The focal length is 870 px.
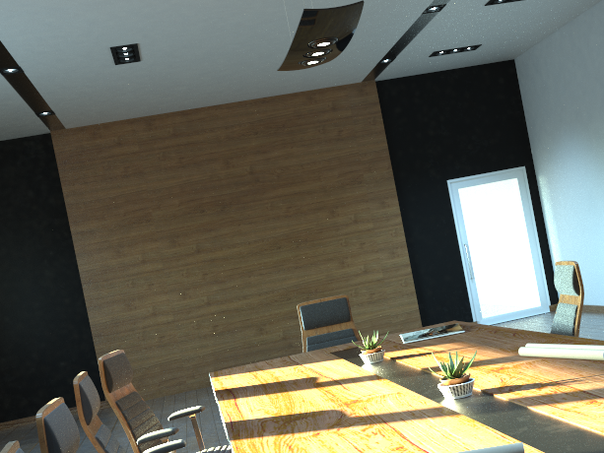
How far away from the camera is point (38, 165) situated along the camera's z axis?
1172cm

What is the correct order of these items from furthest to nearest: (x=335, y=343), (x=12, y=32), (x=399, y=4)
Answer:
(x=399, y=4), (x=12, y=32), (x=335, y=343)

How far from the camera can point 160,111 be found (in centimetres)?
1174

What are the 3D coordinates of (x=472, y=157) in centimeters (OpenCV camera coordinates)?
(245, -100, 1254)

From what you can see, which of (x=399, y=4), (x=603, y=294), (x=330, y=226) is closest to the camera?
(x=399, y=4)

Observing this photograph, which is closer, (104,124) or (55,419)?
(55,419)

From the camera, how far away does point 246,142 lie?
12017 millimetres

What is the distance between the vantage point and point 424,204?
40.7 ft

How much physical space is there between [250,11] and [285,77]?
305 cm

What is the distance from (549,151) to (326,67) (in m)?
3.46

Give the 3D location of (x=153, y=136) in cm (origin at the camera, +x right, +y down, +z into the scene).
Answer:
(-198, -119, 1185)

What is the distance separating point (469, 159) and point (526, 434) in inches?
405

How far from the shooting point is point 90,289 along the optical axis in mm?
11603

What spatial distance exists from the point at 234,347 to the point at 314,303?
18.0 feet

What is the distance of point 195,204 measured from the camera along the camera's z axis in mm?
11864

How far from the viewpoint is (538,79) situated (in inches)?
474

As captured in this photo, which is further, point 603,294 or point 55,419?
point 603,294

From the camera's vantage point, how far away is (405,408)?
130 inches

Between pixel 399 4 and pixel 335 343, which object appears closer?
pixel 335 343

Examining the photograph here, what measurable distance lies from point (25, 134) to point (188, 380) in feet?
12.6

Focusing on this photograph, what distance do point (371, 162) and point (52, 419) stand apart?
31.8 ft

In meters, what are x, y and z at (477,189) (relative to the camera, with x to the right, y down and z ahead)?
(2.53, -0.53, 12.55)

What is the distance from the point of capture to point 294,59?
493cm
